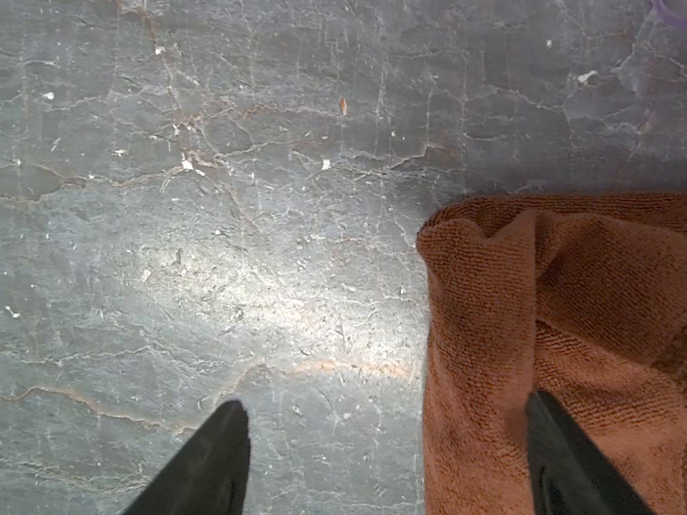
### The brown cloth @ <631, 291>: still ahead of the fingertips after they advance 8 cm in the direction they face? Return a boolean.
False

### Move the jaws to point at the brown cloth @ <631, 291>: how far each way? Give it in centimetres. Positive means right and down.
[8.0, -0.4]

